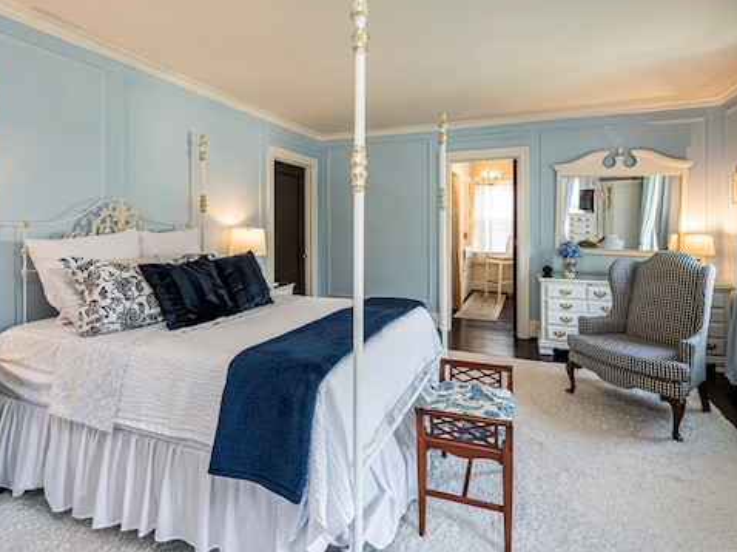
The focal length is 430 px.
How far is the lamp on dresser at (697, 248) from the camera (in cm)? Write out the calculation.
Edges: (679, 247), (715, 247)
Actual span ≈ 33.5 cm
Span in the image = 715 - 679 = 36 px
Depth = focal length · actual span / span in the image = 430 · 33.5 / 36 = 400.1 cm
